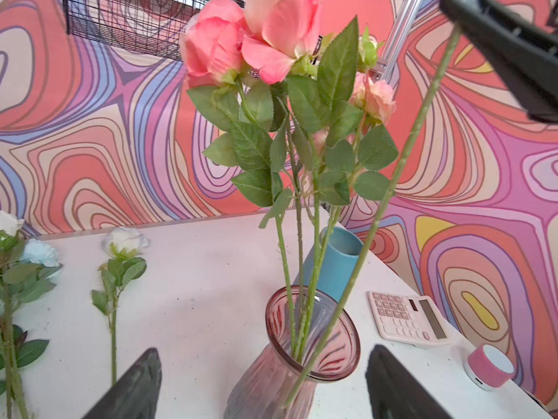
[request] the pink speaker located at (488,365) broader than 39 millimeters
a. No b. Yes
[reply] b
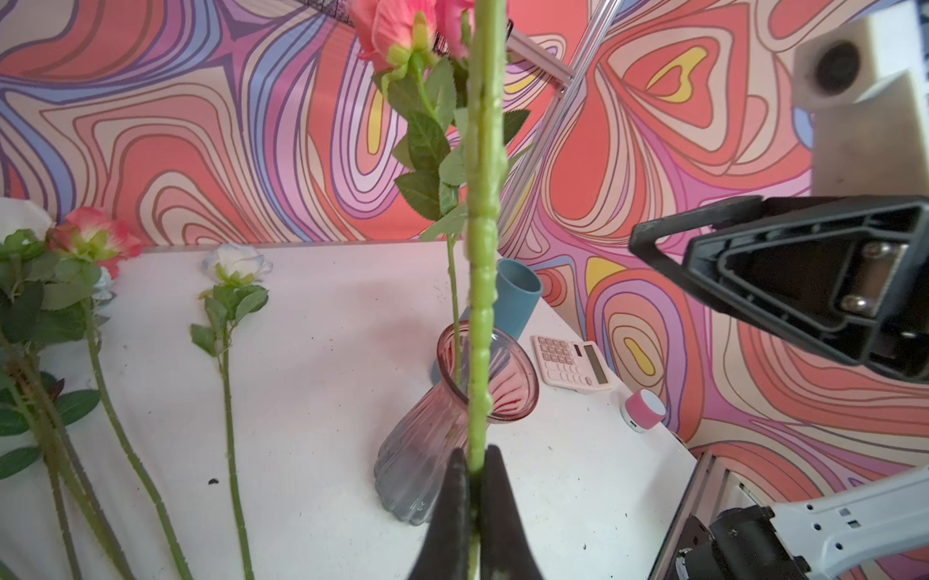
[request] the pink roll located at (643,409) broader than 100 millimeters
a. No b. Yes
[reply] a
